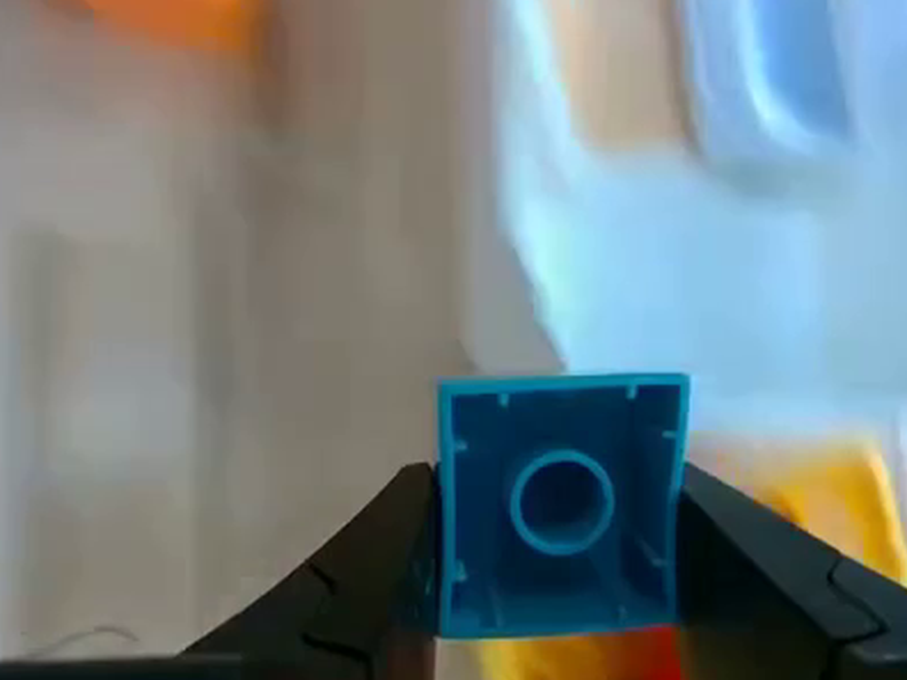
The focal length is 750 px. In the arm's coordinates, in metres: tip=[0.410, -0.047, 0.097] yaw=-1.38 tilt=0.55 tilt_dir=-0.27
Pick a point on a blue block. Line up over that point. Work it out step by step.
Blue block: at (560, 443)
Spot straight below the gripper: (565, 508)
Offset right in the picture ≈ -0.007 m
Offset up in the picture ≈ 0.008 m
Picture right, in the arm's axes = (cos(yaw), sin(yaw)) = (cos(-1.38), sin(-1.38)) = (0.190, -0.982)
Picture up, in the arm's axes = (-sin(yaw), cos(yaw)) = (0.982, 0.190)
Move = offset right × picture right + offset up × picture up = -0.007 × (0.190, -0.982) + 0.008 × (0.982, 0.190) = (0.007, 0.008) m
Goal = tip + move = (0.410, -0.047) + (0.007, 0.008) = (0.417, -0.039) m
Distance to move = √(0.007² + 0.008²) = 0.011 m
Lined up before the move (within 0.02 m)? 0.011 < 0.02, so yes
